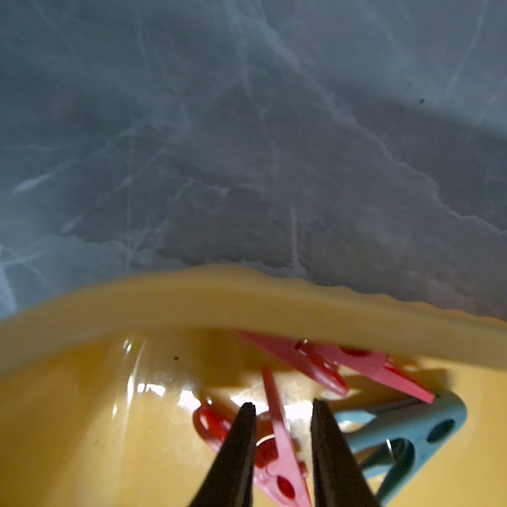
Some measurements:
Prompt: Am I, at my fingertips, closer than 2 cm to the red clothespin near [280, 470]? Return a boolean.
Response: False

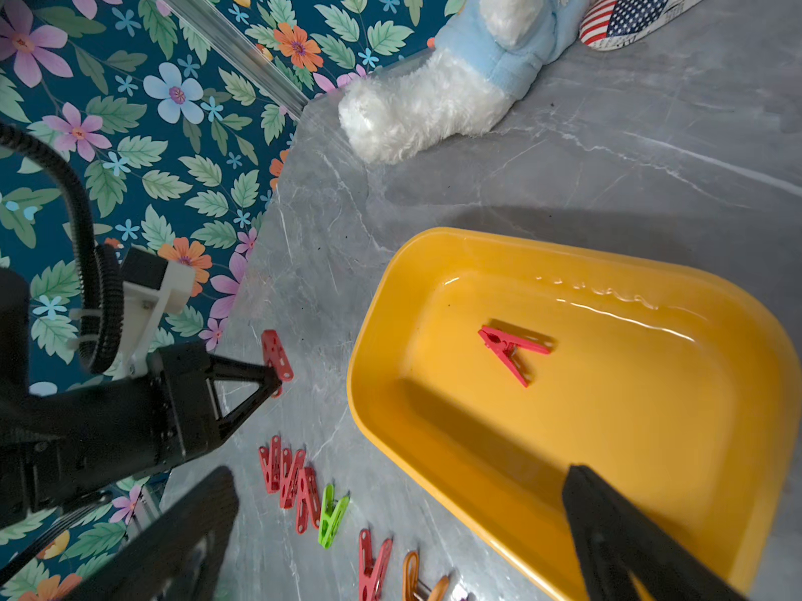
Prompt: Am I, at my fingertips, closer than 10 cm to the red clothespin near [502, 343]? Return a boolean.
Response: False

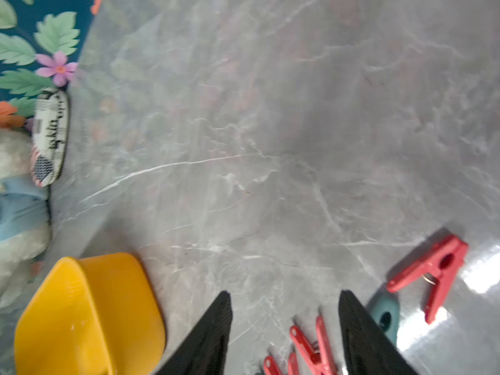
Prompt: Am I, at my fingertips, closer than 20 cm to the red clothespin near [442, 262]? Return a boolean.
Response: True

